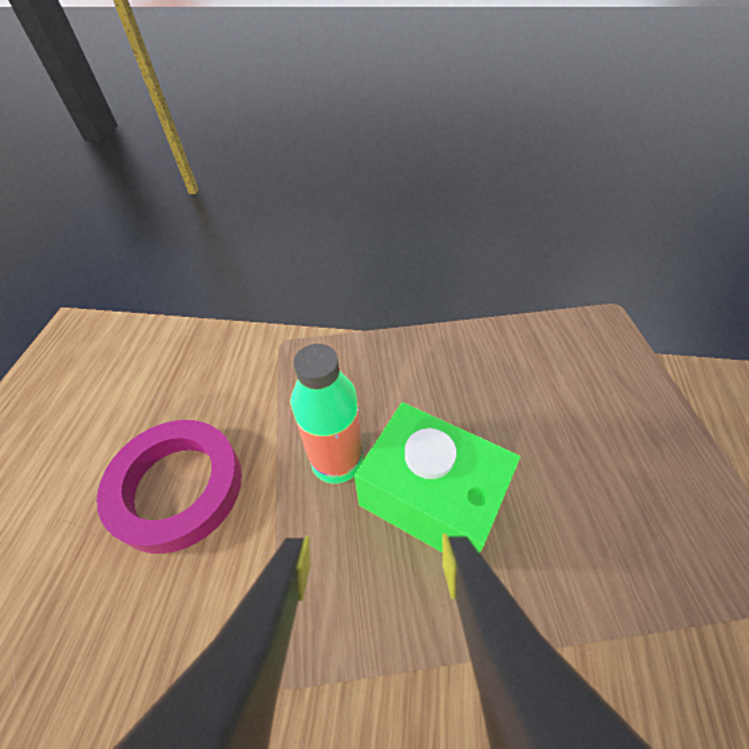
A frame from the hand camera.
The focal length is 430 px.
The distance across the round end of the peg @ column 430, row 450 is 0.04 m.
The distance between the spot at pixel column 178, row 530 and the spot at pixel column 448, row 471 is 0.22 m.
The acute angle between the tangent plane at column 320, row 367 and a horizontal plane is 0°.
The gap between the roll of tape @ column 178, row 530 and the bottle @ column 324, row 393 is 0.06 m.
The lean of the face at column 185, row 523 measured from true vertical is 89°.
